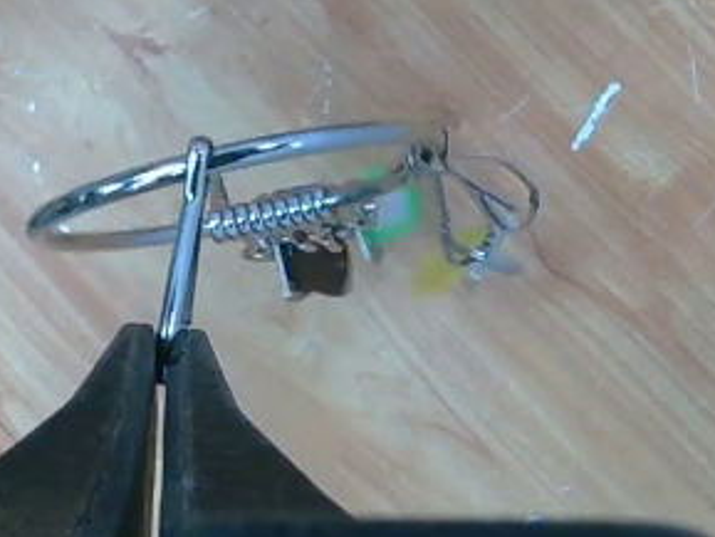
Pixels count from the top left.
Report the depth value at the point at [258, 335]. Give it in cm. Number only. Answer: 34.2
Report the depth value at the point at [60, 30]. Give it in cm. Number only. Answer: 33.1
Report the depth value at the point at [122, 92]. Give it in cm. Number only. Answer: 33.3
Report the depth value at the point at [622, 147]. Give it in cm. Number only. Answer: 33.8
Report the depth value at the point at [548, 308]. Give it in cm. Number only. Answer: 34.3
Report the depth value at the point at [664, 117]. Give it in cm. Number only. Answer: 33.7
Estimate the real-world distance between the point at [548, 308] and the point at [664, 117]. Give it in cm. Number only. Answer: 7.4
